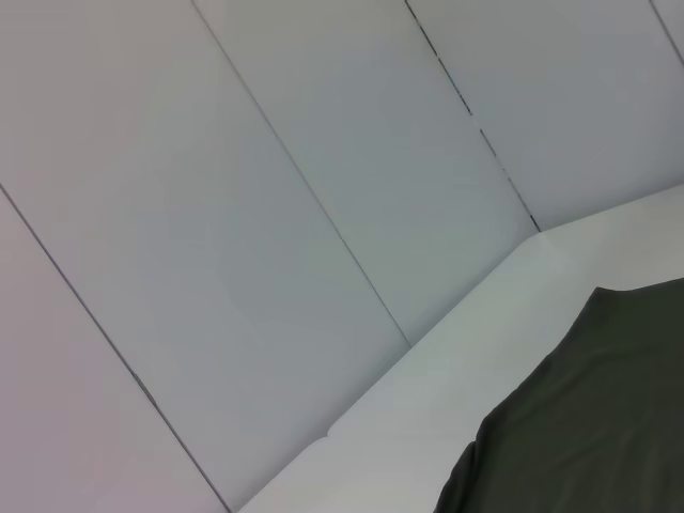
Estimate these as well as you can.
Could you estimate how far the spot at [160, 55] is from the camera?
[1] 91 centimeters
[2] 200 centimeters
1

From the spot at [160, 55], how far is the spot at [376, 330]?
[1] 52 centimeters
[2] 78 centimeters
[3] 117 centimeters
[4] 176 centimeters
1

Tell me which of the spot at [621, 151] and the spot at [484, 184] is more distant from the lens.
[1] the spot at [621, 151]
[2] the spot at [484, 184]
2

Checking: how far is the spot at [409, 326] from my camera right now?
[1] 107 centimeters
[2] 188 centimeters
1

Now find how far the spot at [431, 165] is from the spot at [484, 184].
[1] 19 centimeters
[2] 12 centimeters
2

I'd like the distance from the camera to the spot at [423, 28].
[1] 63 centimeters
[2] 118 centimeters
2

